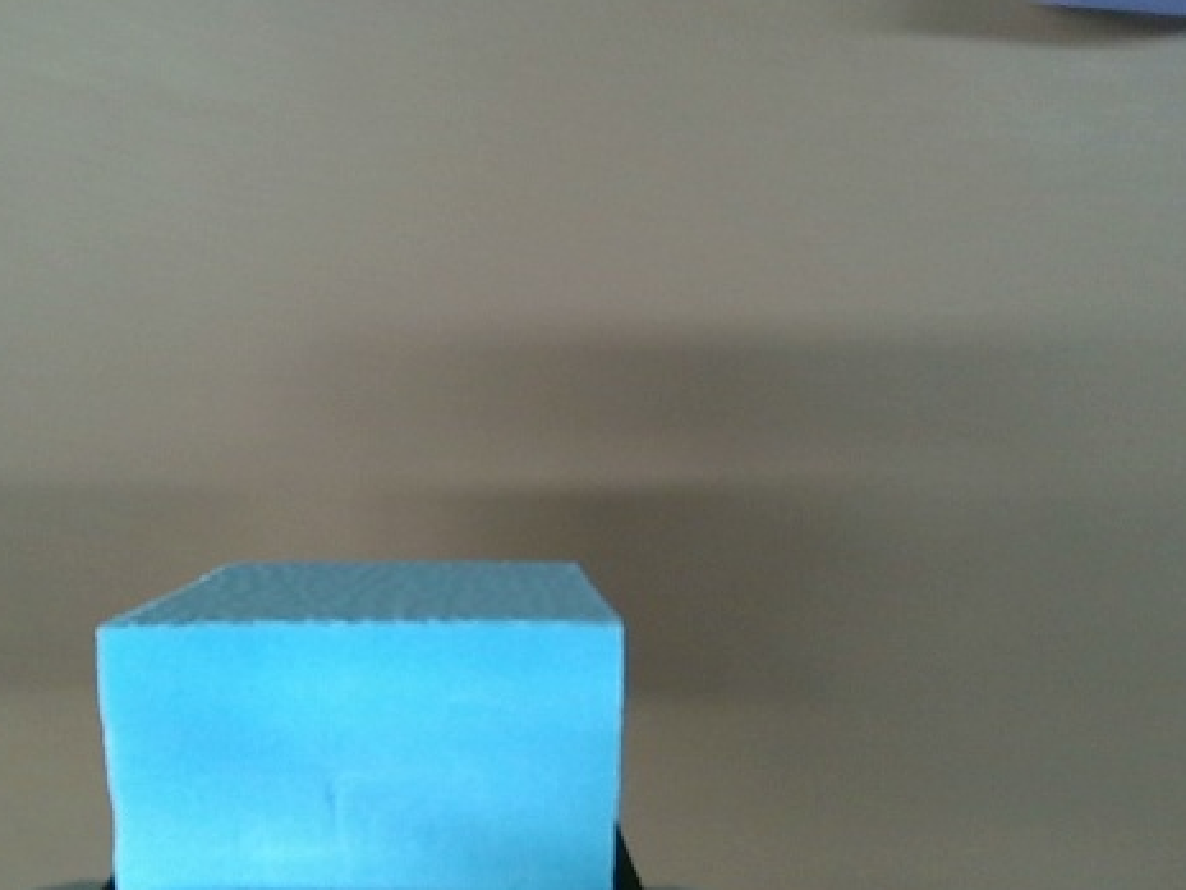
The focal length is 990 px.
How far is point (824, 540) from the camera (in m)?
0.298
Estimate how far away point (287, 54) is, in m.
0.260
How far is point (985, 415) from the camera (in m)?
0.289
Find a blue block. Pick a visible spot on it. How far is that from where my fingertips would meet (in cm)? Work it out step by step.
Where the fingertips would meet: pixel (398, 832), depth ≈ 16.4 cm
Blue block: pixel (364, 760), depth ≈ 11.3 cm
Forward = object depth - fingertip depth = 11.3 - 16.4 = -5.1 cm
Right of the fingertips ≈ -0.1 cm
Down from the fingertips ≈ -2.7 cm
Straight-line distance = sqrt(forward^2 + right^2 + down^2) = sqrt((-5.1)^2 + (-0.1)^2 + (-2.7)^2) = 5.8 cm
